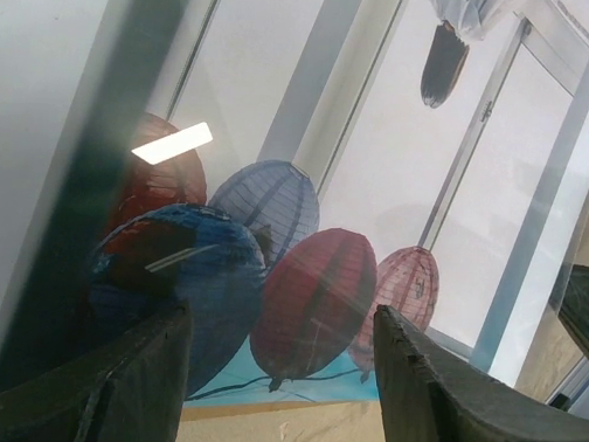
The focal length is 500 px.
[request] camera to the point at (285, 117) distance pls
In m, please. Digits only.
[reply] 0.150
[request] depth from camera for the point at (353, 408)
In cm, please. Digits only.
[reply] 24.4
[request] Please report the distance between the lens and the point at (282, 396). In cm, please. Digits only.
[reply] 19.8
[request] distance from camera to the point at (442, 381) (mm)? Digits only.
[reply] 86
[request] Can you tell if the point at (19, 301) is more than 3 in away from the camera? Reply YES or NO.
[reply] YES
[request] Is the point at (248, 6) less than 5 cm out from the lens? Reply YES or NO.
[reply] NO
